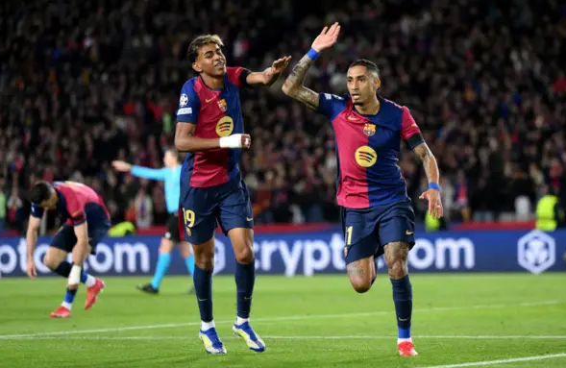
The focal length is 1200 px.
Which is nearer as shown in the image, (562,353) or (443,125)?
(562,353)

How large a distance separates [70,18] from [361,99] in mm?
26088

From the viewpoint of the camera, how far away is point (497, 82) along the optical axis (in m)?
29.2

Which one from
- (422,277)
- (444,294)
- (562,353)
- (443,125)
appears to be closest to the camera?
(562,353)

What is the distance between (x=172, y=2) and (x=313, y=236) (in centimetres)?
1221

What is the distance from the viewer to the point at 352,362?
29.9 ft

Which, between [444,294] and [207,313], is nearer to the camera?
[207,313]

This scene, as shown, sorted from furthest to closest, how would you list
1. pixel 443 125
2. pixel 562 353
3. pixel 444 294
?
pixel 443 125, pixel 444 294, pixel 562 353

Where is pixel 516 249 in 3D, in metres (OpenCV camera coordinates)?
(4.75, 1.33, 24.37)

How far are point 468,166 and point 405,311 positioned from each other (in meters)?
17.3

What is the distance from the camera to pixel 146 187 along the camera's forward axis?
27.7 m

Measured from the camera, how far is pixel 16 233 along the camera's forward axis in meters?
27.0

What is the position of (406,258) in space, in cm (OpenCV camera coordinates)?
(100, 61, 974)

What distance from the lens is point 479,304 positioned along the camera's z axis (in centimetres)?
1637

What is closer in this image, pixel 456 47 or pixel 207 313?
pixel 207 313

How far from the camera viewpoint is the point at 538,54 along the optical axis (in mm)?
30060

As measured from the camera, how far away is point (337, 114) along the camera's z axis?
32.8ft

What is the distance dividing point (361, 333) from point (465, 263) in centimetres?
1302

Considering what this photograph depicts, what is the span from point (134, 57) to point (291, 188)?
8.71m

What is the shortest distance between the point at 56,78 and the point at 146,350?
77.8ft

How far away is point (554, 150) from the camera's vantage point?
2596cm

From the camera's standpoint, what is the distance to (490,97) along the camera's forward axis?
28697 mm

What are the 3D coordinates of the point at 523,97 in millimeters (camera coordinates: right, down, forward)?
(5736, -2065, 28597)
